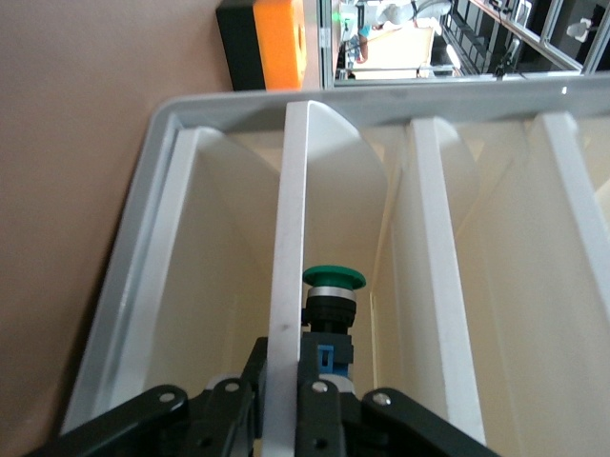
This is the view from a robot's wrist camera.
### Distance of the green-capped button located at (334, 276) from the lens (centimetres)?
21.8

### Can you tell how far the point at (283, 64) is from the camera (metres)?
0.338

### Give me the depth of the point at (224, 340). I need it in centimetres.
27.4

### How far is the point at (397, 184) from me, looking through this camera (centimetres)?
24.1

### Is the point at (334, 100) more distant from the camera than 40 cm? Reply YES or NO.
NO

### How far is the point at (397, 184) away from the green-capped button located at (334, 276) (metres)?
0.076

